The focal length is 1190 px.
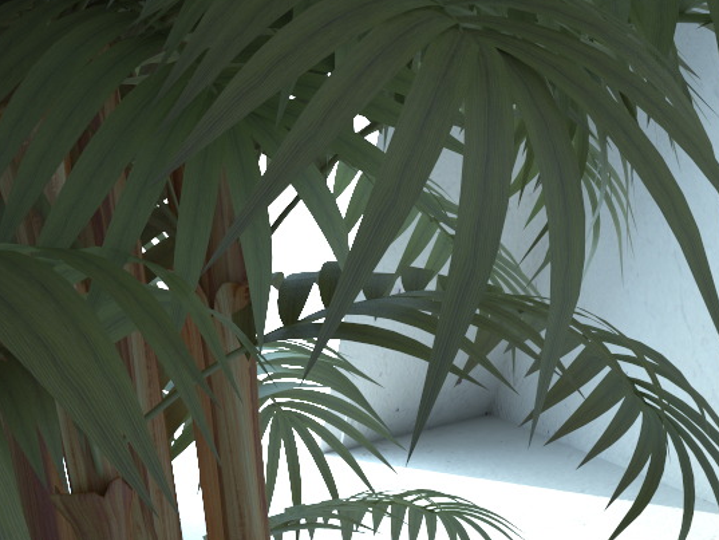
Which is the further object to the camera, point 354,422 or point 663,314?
point 354,422

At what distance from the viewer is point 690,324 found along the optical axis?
6.78ft

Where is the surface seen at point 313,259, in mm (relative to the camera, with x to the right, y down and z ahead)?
(-95, -23, 2486)

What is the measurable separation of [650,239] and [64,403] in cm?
200

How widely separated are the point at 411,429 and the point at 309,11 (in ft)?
8.36

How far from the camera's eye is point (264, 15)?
23 centimetres

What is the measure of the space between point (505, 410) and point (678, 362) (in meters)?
0.69

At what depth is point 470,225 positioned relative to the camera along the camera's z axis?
0.20m

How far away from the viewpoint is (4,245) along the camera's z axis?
0.32 metres

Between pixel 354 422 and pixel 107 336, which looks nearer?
pixel 107 336

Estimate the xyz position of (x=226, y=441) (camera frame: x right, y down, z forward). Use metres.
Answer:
(-0.06, 0.08, 0.57)

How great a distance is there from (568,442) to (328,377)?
1630 mm

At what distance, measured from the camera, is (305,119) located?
207mm

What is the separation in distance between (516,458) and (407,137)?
2322 mm

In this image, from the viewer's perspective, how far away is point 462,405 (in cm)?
276

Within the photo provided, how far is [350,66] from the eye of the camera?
215 millimetres

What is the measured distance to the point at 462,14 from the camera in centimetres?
37

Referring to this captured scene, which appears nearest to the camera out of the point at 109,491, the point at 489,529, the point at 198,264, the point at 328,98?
the point at 328,98

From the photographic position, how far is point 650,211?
6.96ft

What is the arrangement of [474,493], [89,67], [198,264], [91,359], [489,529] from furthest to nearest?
[474,493] → [489,529] → [89,67] → [198,264] → [91,359]

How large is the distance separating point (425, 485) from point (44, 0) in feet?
6.60

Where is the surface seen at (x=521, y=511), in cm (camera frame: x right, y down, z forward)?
(29, 44, 216)

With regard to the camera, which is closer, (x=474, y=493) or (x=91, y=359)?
(x=91, y=359)
